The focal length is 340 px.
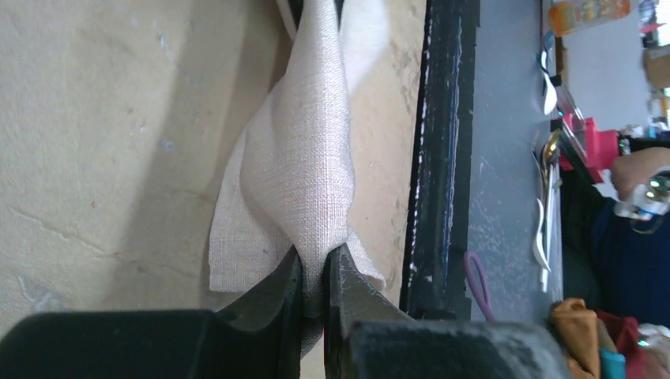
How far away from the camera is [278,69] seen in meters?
0.232

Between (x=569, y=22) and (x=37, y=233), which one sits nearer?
(x=37, y=233)

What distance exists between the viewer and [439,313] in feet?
1.123

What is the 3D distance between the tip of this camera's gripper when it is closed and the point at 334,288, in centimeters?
5.4

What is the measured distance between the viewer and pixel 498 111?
0.525 m

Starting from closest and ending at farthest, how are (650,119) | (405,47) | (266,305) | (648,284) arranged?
(266,305), (405,47), (648,284), (650,119)

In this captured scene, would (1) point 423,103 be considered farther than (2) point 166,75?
Yes

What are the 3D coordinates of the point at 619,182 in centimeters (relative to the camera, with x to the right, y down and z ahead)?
(64.6, -2.3, 77.8)

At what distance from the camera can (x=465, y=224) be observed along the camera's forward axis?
0.407 metres

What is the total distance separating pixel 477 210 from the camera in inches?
17.16

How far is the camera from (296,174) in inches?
5.41

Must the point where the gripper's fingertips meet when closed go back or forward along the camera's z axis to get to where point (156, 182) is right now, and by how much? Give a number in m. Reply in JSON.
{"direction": "forward", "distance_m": 0.021}

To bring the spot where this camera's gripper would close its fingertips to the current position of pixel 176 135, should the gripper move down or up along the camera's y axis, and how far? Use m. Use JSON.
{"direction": "up", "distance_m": 0.055}

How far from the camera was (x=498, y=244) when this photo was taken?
0.476 meters

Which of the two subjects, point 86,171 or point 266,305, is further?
point 86,171

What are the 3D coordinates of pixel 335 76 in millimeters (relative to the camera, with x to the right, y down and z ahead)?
(-2, -52, 153)

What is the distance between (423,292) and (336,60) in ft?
0.825

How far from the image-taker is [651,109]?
2131mm

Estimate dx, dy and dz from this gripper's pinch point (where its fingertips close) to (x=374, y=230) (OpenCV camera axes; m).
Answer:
(0.037, 0.008, 0.145)

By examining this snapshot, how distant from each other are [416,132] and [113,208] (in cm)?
28.5

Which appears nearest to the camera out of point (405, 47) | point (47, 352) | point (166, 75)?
point (47, 352)

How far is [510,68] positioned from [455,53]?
0.219m

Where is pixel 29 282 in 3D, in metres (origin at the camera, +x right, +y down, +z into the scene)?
(-0.122, 0.035, 0.132)

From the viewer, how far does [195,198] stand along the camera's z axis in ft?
0.601

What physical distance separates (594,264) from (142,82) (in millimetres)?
1105

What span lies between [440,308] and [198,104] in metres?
0.296

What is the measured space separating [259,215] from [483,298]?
0.362m
